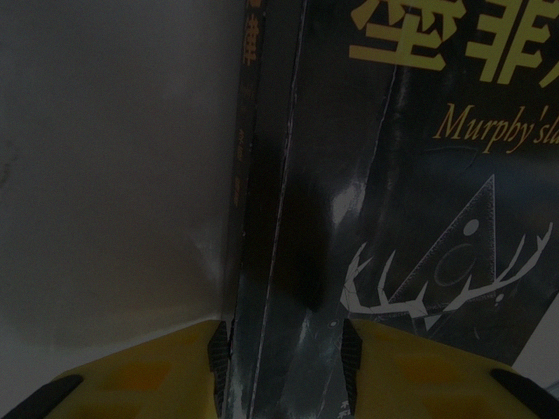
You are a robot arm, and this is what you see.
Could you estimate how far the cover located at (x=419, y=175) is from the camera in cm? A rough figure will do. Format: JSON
{"estimate_cm": 8}
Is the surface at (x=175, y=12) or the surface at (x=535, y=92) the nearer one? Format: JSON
{"estimate": "surface at (x=175, y=12)"}
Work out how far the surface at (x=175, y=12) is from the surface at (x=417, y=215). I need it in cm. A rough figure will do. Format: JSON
{"estimate_cm": 7}
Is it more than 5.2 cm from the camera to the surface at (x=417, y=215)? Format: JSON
{"estimate": true}
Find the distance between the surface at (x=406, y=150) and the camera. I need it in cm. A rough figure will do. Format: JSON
{"estimate_cm": 8}
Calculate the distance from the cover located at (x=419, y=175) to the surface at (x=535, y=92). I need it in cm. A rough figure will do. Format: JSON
{"estimate_cm": 4}
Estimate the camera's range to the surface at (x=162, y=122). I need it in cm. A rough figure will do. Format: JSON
{"estimate_cm": 7}
